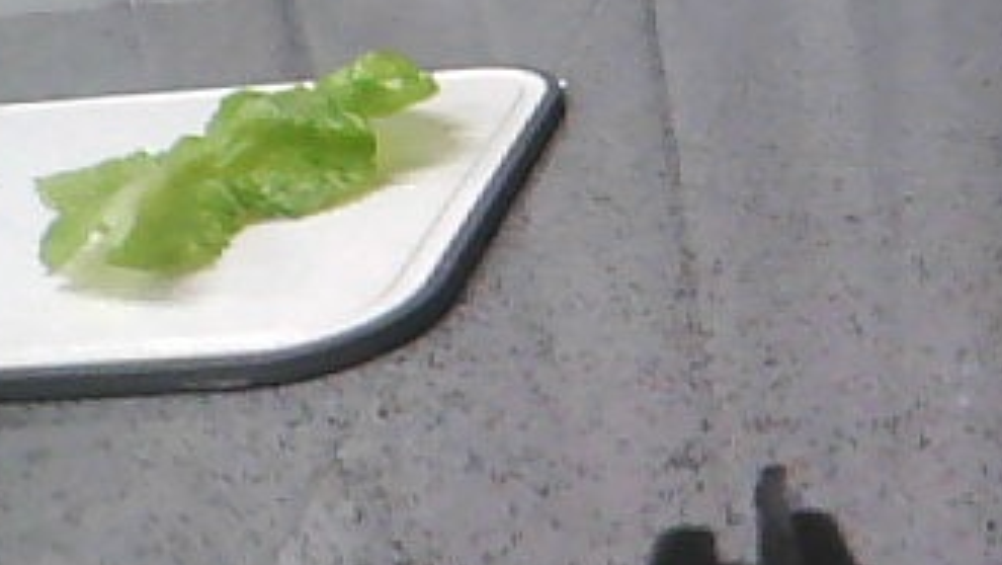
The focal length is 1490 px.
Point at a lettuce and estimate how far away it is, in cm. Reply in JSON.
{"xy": [296, 150], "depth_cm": 49.4}
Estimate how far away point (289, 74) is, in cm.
65.7
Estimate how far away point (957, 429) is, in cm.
33.5
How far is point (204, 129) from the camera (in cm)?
53.5
